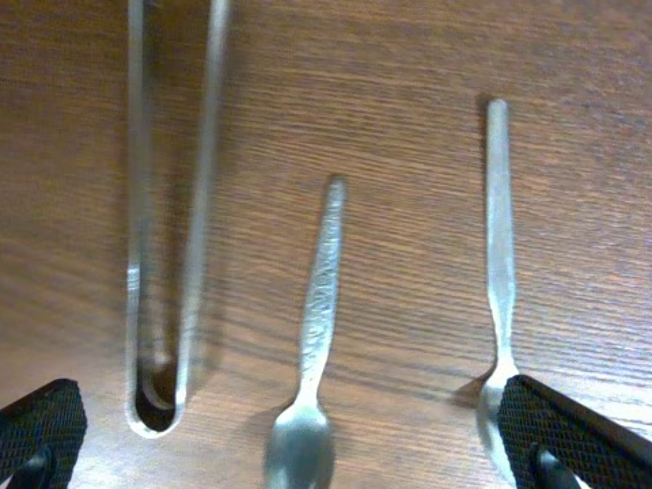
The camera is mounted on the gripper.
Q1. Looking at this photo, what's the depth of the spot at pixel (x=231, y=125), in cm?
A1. 16.4 cm

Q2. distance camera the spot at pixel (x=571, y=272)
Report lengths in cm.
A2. 17.0 cm

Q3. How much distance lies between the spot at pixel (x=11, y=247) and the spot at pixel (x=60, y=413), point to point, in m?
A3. 0.123 m

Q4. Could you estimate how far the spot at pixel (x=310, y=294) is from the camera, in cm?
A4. 17.3 cm

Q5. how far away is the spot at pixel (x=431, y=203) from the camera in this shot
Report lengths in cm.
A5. 16.7 cm

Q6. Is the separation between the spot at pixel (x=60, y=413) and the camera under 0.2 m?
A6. Yep

